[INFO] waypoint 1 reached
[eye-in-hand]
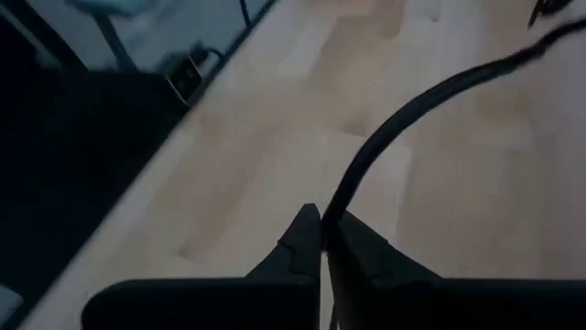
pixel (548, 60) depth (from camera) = 27.8 cm
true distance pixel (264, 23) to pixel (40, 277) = 39.1 cm
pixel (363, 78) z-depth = 31.6 cm
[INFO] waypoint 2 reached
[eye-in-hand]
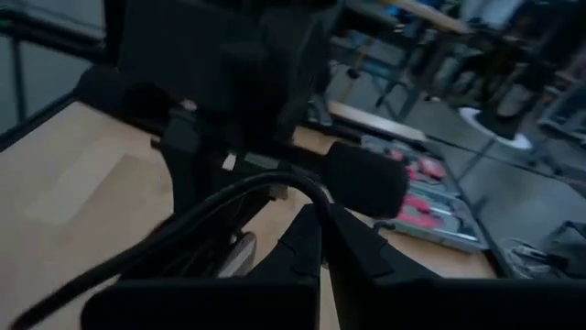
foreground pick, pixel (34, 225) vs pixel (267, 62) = pixel (267, 62)
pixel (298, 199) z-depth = 46.5 cm
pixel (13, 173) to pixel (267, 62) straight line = 39.0 cm
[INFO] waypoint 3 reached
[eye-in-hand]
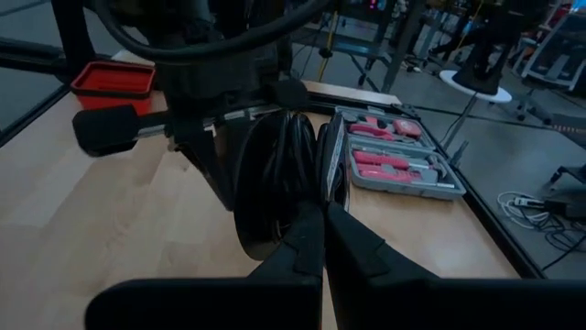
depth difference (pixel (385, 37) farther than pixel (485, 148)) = 50.8 cm
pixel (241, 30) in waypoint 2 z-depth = 10.2 cm
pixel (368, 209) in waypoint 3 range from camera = 45.5 cm
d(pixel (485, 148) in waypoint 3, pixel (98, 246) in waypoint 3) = 293.5 cm
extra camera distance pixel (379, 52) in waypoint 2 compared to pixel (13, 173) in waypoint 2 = 294.5 cm
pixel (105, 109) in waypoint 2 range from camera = 16.4 cm
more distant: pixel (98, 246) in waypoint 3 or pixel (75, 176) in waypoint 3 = pixel (75, 176) in waypoint 3
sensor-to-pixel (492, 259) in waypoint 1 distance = 18.4 cm
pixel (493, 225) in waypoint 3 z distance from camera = 46.6 cm
